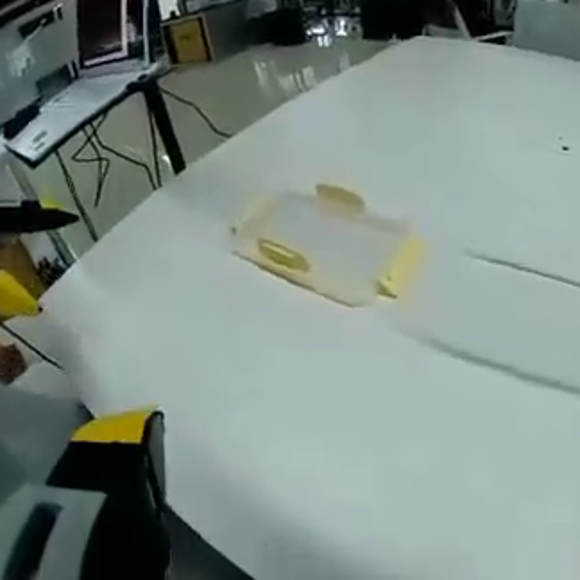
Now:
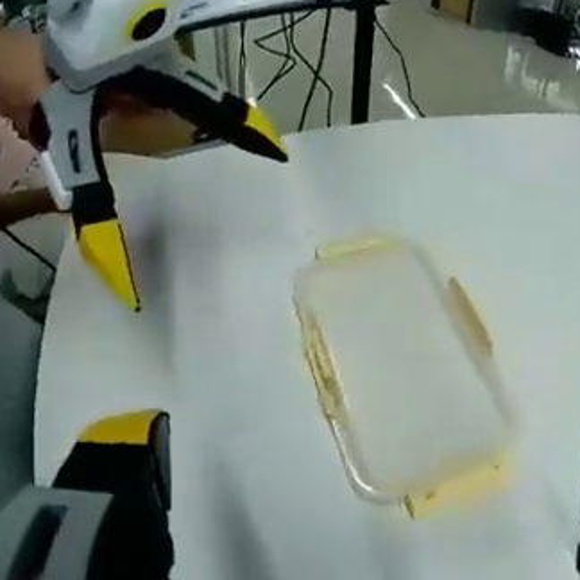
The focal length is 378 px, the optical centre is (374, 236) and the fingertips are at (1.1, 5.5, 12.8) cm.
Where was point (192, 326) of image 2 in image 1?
[172, 313]
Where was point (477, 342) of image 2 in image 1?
[353, 207]
